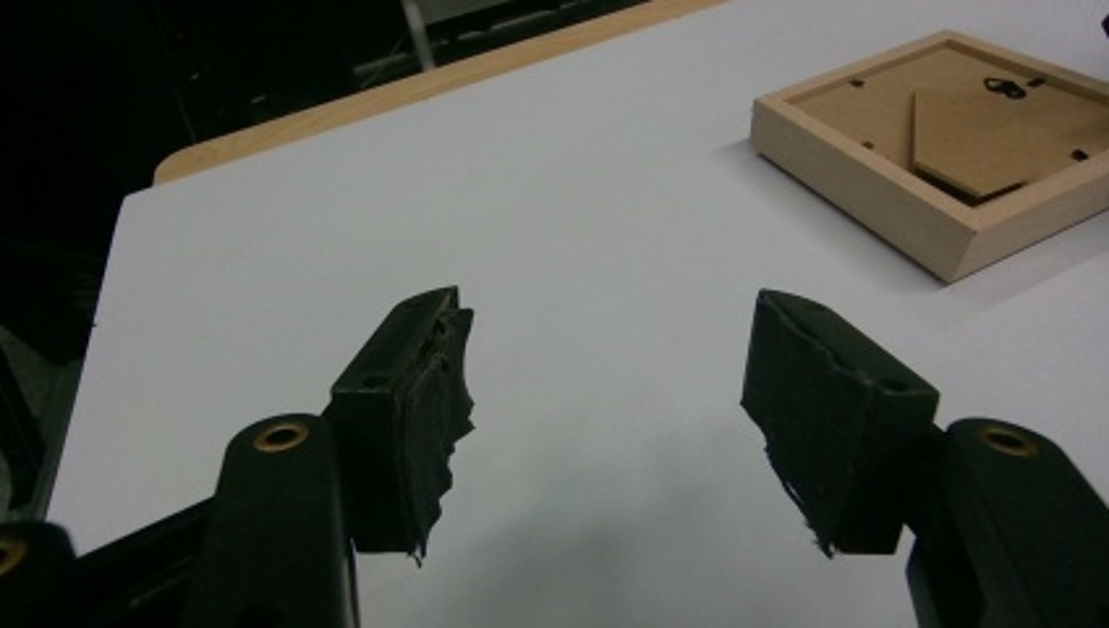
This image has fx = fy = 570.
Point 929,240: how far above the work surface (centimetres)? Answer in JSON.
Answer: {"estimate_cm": 1.6}
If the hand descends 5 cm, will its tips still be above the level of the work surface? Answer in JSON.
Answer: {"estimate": true}
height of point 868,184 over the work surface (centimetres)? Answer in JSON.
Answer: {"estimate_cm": 2.4}
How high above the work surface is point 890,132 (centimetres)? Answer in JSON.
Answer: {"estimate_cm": 2.7}
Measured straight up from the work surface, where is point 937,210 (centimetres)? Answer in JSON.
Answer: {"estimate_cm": 2.9}
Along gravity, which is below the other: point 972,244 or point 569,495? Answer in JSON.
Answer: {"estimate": "point 569,495"}
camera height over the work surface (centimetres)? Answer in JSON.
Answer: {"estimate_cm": 16.9}
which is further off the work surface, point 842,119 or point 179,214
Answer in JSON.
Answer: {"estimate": "point 842,119"}
